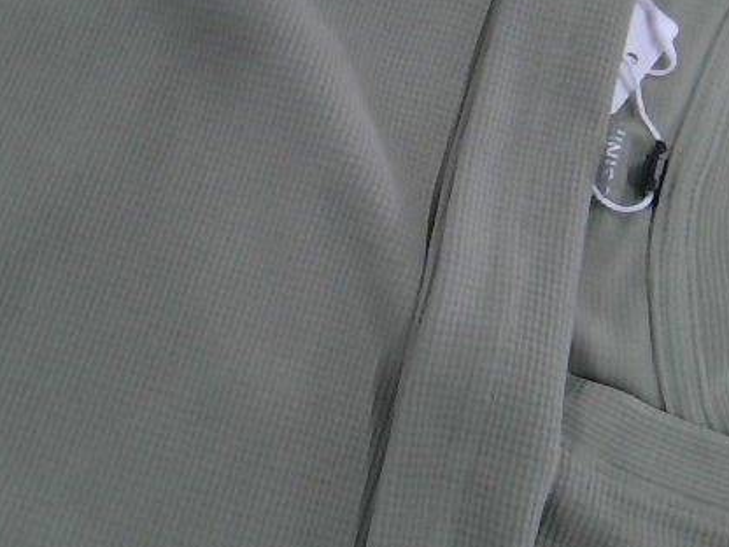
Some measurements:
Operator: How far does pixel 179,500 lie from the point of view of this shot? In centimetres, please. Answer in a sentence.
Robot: Seen from the camera, pixel 179,500 lies at a depth of 19.4 cm.
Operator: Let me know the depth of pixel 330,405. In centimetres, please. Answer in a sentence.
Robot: Relative to the camera, pixel 330,405 sits at a depth of 20.6 cm.
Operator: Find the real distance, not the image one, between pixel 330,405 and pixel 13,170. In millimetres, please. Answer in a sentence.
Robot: The distance from pixel 330,405 to pixel 13,170 is 103 mm.
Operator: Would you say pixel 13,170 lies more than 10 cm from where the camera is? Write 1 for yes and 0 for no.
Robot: 1
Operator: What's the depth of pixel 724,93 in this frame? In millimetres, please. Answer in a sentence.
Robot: The estimated depth of pixel 724,93 from the camera is 247 mm.
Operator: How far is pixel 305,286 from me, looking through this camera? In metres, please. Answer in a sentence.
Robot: The depth of pixel 305,286 is 0.211 m.
